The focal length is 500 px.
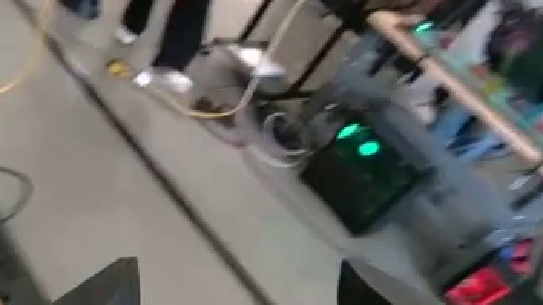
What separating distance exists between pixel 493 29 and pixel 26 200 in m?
2.704

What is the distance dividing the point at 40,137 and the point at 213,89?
1393 mm

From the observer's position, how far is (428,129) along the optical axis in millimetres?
2909

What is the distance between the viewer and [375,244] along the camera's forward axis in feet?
9.699

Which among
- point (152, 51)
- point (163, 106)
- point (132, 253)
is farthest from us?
point (152, 51)

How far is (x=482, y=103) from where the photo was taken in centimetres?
257.9

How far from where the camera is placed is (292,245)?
2464 millimetres

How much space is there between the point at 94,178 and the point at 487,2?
95.58 inches

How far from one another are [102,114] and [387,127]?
152.1 centimetres

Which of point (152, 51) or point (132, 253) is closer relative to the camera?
point (132, 253)

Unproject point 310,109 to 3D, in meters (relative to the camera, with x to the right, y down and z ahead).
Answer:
(0.239, -0.272, 3.368)

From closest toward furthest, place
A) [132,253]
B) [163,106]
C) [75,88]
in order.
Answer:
[132,253]
[75,88]
[163,106]

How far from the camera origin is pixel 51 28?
264.7cm

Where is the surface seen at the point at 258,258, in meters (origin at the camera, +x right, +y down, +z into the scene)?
(-0.063, 0.477, 2.237)

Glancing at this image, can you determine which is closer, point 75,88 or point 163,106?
point 75,88

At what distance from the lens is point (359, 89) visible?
3122mm

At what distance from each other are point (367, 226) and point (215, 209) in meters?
0.973

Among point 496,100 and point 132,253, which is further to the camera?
point 496,100

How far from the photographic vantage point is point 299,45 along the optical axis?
12.588 feet

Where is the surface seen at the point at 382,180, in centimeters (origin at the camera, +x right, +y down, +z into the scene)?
(58.4, 15.6, 280.7)

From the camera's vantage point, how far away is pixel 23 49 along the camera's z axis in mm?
2360

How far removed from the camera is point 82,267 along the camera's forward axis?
5.361 feet

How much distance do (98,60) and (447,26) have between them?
202.3 centimetres
